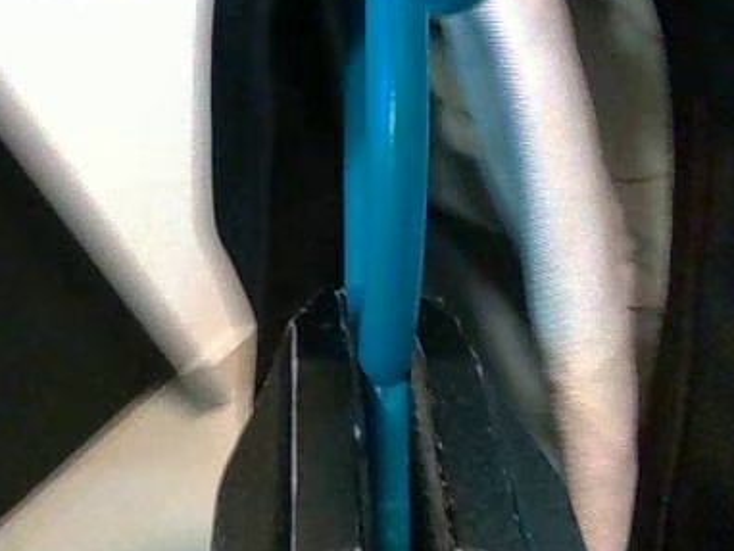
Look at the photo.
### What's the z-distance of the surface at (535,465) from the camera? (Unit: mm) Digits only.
77

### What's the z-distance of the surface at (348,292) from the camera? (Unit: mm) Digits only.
89

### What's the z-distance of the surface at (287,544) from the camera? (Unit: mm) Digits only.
67

